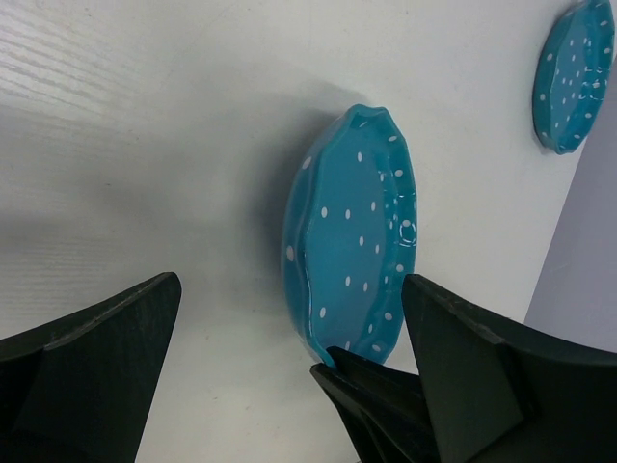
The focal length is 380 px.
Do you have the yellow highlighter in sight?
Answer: no
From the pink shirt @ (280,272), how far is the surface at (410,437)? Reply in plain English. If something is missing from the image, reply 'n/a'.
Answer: n/a
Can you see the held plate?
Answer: yes
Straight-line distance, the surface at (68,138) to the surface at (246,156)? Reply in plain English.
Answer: I get 10.0 cm.
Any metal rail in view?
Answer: no
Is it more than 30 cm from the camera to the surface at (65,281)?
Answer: no
